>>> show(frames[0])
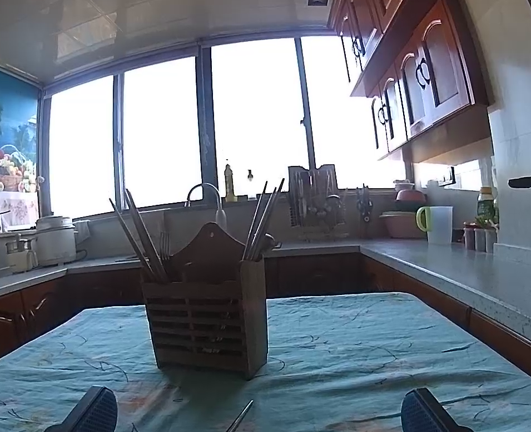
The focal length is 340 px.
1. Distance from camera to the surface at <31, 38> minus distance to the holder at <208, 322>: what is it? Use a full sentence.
The depth of the surface at <31, 38> exceeds that of the holder at <208, 322> by 4.1 feet.
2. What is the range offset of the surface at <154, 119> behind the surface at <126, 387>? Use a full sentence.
How much farther the surface at <154, 119> is than the surface at <126, 387> from the camera: 6.4 feet.
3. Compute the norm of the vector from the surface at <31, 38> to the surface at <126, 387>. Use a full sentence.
Between the surface at <31, 38> and the surface at <126, 387>, the distance is 7.7 feet.
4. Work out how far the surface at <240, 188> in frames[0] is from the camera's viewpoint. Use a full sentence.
The camera is separated from the surface at <240, 188> in frames[0] by 6.8 feet.
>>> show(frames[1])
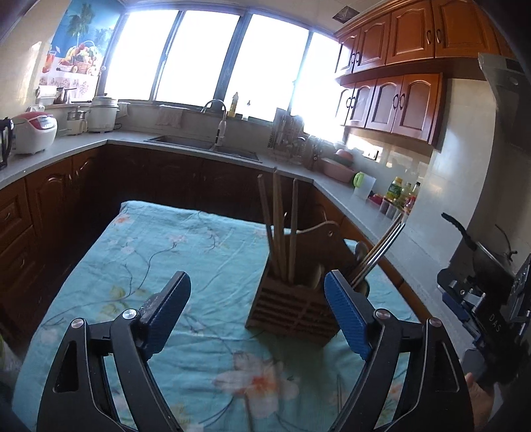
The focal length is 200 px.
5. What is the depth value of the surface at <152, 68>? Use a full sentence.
The camera depth at the surface at <152, 68> is 4.6 feet.
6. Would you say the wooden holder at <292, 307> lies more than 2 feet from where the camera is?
no
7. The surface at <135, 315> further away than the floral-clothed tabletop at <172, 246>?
no
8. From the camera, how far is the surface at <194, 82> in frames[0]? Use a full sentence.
Measured from the camera, the surface at <194, 82> in frames[0] is 7.4 feet away.
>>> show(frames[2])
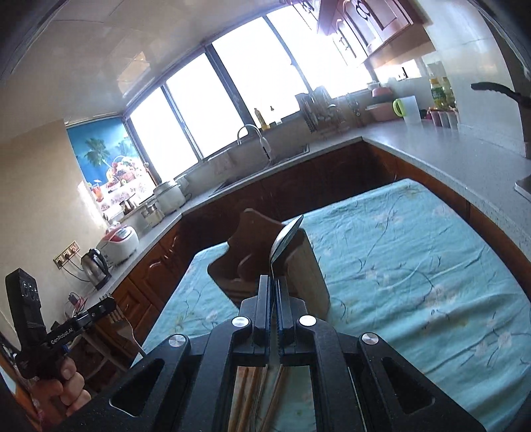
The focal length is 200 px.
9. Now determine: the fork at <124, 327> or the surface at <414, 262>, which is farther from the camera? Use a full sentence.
In this photo, of the fork at <124, 327> and the surface at <414, 262>, the more distant one is the surface at <414, 262>.
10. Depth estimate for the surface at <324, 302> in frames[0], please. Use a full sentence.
From the lens, the surface at <324, 302> in frames[0] is about 2.2 feet away.
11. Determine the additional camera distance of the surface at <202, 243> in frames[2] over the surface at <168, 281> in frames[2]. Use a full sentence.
The depth offset of the surface at <202, 243> in frames[2] relative to the surface at <168, 281> in frames[2] is 1.4 feet.
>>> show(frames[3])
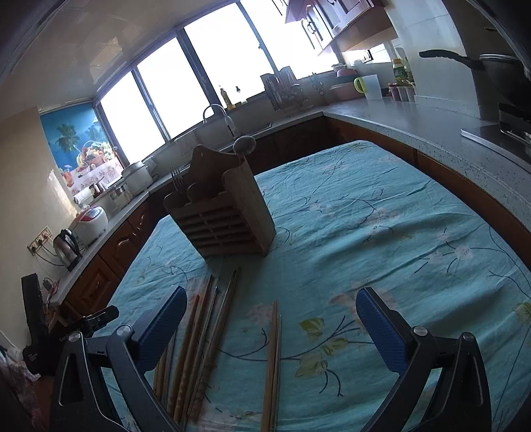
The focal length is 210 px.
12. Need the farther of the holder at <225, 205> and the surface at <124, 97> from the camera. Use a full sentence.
Comparing how far the holder at <225, 205> and the surface at <124, 97> are from the camera, the farther is the surface at <124, 97>.
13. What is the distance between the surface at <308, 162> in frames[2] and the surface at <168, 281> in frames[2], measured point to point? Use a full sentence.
Measured in 3D, the distance from the surface at <308, 162> in frames[2] to the surface at <168, 281> in frames[2] is 3.9 feet.
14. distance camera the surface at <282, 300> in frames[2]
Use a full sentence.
The surface at <282, 300> in frames[2] appears at a camera distance of 0.3 feet.
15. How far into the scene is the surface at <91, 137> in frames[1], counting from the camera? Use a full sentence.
The camera sees the surface at <91, 137> in frames[1] at a depth of 3.3 feet.
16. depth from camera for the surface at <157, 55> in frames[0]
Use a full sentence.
The picture puts the surface at <157, 55> in frames[0] at a depth of 7.4 feet.
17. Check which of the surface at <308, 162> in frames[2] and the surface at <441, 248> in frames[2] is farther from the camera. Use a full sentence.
Of the surface at <308, 162> in frames[2] and the surface at <441, 248> in frames[2], the one farther from the camera is the surface at <308, 162> in frames[2].
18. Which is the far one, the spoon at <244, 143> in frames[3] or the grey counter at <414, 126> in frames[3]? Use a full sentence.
Depth comparison of the spoon at <244, 143> in frames[3] and the grey counter at <414, 126> in frames[3]: the farther is the grey counter.
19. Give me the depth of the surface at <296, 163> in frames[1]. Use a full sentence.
Looking through the camera, the surface at <296, 163> in frames[1] is about 5.3 feet away.
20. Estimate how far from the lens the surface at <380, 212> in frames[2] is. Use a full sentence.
Judging by eye, the surface at <380, 212> in frames[2] is 1.4 feet from the camera.
